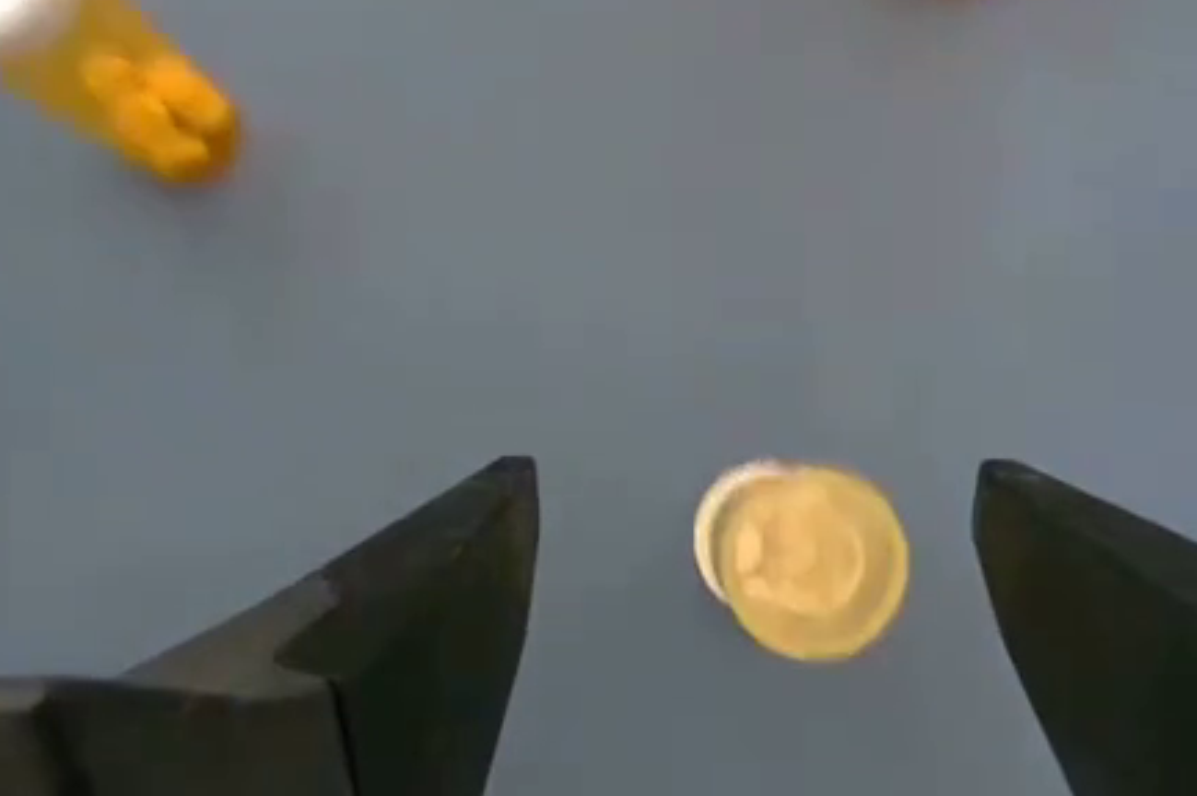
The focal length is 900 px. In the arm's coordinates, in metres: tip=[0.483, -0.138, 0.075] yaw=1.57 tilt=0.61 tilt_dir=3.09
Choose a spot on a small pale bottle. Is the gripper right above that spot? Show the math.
Small pale bottle: pixel (803, 556)
Where the gripper would land: (761, 496)
Offset right in the image ≈ 0.005 m
Offset up in the image ≈ -0.007 m
Image right, in the arm's axes = (cos(yaw), sin(yaw)) = (cos(1.57), sin(1.57)) = (0.001, 1.000)
Image up, in the arm's axes = (-sin(yaw), cos(yaw)) = (-1.000, 0.001)
Move = offset right · image right + offset up · image up = 0.005 · (0.001, 1.000) + (-0.007) · (-1.000, 0.001) = (0.007, 0.005) m
New position = tip + move = (0.483, -0.138) + (0.007, 0.005) = (0.490, -0.133) m
Distance to move = √(0.007² + 0.005²) = 0.009 m
Lined up (within 0.02 m)? 0.009 < 0.02, so yes
